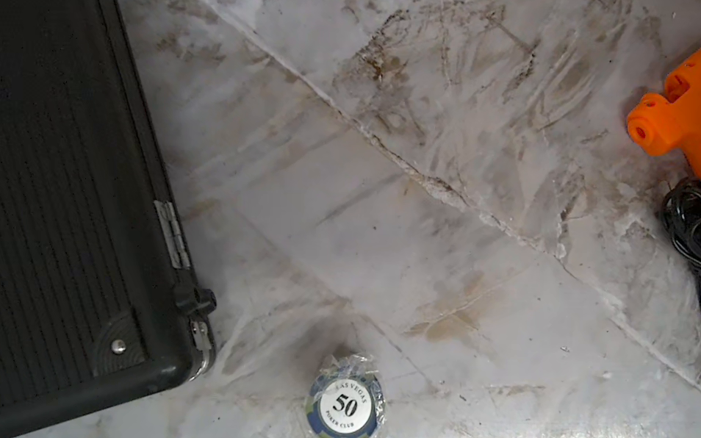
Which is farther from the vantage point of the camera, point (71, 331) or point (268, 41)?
point (268, 41)

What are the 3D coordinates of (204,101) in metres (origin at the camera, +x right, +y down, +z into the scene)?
(-0.081, -0.059, 0.301)

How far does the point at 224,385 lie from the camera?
0.283 meters

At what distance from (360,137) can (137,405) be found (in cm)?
19.2

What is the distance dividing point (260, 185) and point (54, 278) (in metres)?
0.112

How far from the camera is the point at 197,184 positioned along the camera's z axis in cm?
29.6

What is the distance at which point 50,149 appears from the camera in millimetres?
235

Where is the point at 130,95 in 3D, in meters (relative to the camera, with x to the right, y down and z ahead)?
(-0.107, -0.054, 0.266)

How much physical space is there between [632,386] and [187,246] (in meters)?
0.274

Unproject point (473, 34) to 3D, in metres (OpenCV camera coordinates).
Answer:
(0.074, -0.099, 0.306)

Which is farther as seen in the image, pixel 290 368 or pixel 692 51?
pixel 692 51

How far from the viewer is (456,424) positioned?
0.917ft

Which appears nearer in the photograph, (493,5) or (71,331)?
(71,331)

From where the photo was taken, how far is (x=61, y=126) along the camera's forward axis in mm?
236

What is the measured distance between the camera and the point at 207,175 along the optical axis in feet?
0.972

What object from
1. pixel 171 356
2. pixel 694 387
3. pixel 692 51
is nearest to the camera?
pixel 171 356

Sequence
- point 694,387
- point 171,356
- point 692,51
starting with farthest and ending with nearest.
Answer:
point 692,51 > point 694,387 > point 171,356

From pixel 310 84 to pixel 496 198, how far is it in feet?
0.411

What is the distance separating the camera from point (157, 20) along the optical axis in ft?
1.004

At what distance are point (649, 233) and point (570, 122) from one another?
80mm

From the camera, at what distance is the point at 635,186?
29.5 cm

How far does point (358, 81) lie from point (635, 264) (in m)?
0.197

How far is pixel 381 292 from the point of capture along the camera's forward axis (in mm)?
288
